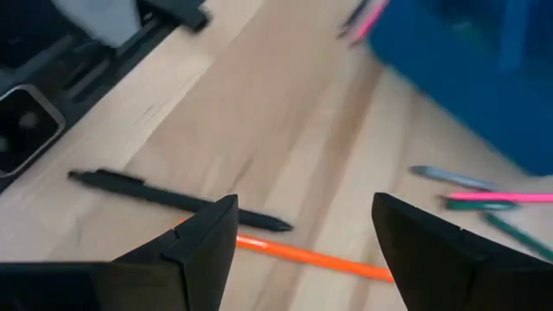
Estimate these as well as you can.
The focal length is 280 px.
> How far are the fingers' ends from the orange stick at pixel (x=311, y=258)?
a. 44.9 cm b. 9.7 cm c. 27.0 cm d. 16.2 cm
b. 9.7 cm
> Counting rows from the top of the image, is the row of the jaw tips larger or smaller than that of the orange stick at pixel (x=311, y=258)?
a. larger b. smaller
b. smaller
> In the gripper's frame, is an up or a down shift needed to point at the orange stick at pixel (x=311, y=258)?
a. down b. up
a. down
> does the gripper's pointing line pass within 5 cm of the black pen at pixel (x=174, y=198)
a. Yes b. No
b. No
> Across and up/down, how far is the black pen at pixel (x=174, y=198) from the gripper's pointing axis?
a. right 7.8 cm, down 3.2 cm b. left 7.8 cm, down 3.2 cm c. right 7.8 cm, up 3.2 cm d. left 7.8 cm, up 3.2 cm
b. left 7.8 cm, down 3.2 cm
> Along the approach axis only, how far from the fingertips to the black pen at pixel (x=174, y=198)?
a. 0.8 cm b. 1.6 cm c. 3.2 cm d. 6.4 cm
d. 6.4 cm
